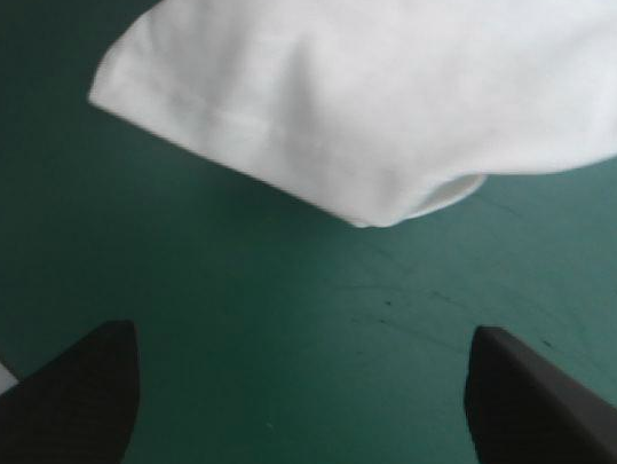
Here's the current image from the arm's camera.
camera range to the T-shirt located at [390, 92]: 20.5 centimeters.
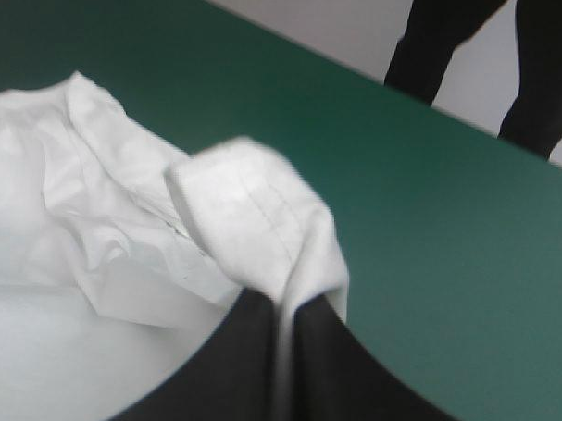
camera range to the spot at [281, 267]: 10.9 centimeters.
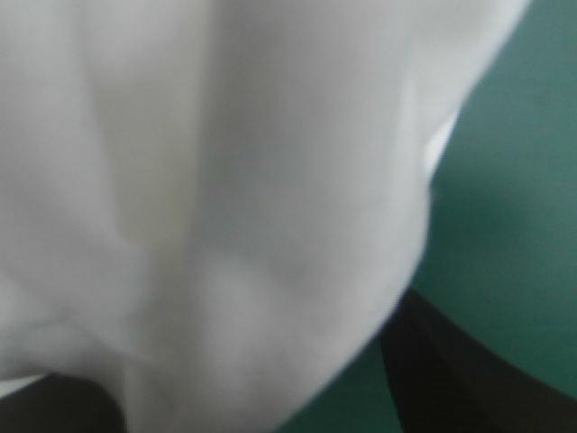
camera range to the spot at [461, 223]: 11.2 centimeters.
